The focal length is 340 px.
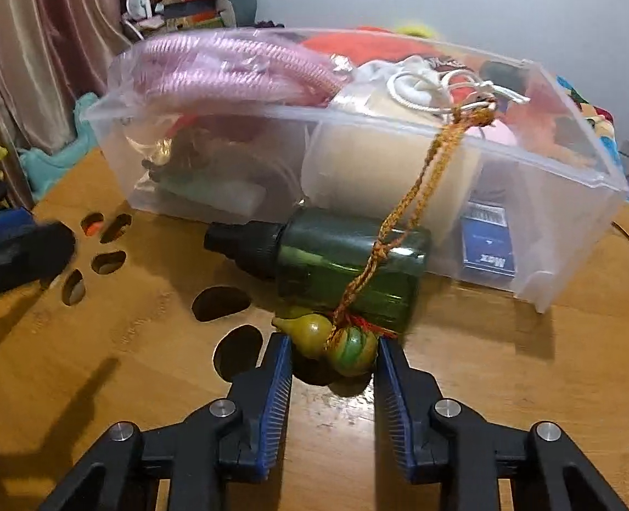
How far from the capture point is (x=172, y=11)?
4.288ft

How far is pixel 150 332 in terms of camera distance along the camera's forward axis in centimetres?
14.2

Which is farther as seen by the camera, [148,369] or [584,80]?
[584,80]

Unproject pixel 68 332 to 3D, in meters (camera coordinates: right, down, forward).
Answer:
(-0.132, 0.040, 0.142)

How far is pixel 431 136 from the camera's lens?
0.10m

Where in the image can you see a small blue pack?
(488, 242)

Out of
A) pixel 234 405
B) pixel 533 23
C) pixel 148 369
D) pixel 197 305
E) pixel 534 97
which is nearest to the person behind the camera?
pixel 234 405

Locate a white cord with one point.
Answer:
[419, 89]

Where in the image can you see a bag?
(227, 72)

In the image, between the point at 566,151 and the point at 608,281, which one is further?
the point at 608,281

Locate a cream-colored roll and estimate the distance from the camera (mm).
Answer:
[381,166], 116 mm

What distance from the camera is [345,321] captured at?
118mm

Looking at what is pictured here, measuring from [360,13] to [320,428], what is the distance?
182.7 centimetres

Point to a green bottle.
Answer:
[353,264]

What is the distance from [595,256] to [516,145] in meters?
0.09

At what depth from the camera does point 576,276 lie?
15.1 centimetres

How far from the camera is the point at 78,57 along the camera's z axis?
123.4 cm

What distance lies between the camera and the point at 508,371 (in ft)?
0.40

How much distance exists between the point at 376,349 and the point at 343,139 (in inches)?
2.93

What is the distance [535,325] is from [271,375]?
0.406ft

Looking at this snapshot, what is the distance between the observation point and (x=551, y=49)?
43.84 inches

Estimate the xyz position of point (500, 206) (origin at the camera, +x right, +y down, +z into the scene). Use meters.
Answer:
(0.068, -0.018, 0.110)

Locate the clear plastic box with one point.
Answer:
(545,231)
